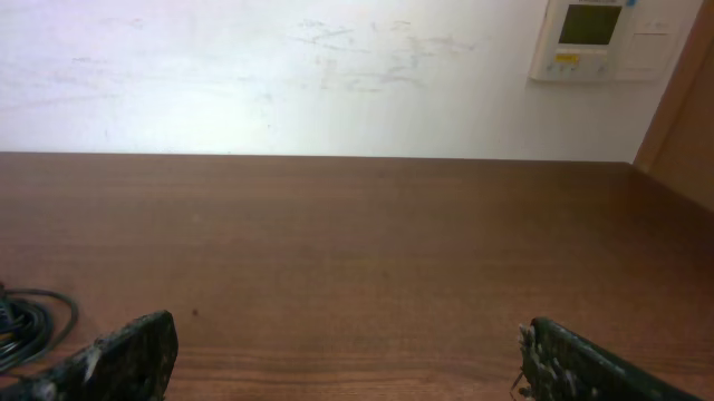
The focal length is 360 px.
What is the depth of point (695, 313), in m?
0.333
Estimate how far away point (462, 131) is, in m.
0.615
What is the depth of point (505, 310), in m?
0.328
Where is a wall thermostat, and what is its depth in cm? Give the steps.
Position in the image: (606, 40)
Edge pixels: (539, 41), (675, 41)
Apparent size = 675 − 539 = 136 px
True size ≈ 21.4 cm
Distance = focal length × true size ÷ apparent size = 360 × 21.4 ÷ 136 = 56.6 cm
